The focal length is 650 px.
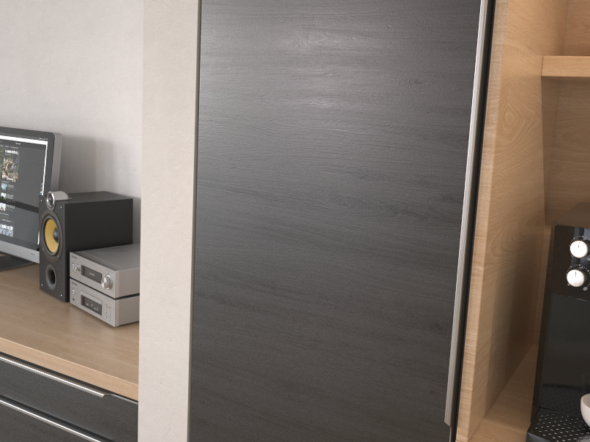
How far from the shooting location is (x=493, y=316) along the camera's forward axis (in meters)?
1.22

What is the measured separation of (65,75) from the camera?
7.92ft

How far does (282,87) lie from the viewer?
126 centimetres

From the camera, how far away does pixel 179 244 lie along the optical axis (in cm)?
144

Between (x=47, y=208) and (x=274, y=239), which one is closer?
(x=274, y=239)

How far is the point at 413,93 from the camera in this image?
1.12 metres

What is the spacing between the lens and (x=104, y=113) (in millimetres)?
2338

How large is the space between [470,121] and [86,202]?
143 cm

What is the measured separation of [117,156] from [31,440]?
98 centimetres

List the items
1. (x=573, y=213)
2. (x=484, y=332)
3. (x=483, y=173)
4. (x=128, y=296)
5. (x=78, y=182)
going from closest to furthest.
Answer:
(x=483, y=173), (x=484, y=332), (x=573, y=213), (x=128, y=296), (x=78, y=182)

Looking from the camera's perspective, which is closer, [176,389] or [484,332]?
[484,332]

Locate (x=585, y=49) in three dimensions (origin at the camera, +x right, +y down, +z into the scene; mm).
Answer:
(687, -405, 1501)

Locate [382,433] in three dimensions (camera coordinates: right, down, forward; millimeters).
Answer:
(166, 403, 1244)

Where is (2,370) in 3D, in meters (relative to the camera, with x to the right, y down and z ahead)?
(-0.81, 0.41, 1.84)

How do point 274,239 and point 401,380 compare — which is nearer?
point 401,380

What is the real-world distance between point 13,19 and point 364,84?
6.24 ft

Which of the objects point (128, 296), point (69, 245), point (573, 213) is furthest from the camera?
point (69, 245)

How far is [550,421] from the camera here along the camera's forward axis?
1.17 meters

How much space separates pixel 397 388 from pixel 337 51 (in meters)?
0.64

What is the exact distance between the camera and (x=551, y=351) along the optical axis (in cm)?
120

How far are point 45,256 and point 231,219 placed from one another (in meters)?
1.11

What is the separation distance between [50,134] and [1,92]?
52cm

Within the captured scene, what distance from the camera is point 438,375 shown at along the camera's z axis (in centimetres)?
117
